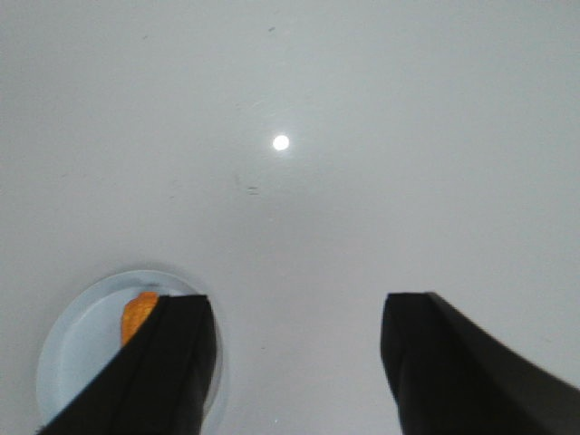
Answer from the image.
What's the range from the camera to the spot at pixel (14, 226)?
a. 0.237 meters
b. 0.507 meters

b

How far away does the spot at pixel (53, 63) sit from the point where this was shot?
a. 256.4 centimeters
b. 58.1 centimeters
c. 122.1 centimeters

b

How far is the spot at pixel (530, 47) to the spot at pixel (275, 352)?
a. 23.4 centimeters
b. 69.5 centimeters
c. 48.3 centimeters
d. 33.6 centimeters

c

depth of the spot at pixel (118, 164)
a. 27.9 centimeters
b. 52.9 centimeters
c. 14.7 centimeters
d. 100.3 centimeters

b

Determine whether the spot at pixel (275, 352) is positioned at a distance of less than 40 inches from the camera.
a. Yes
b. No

a

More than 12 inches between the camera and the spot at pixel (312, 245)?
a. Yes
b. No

a

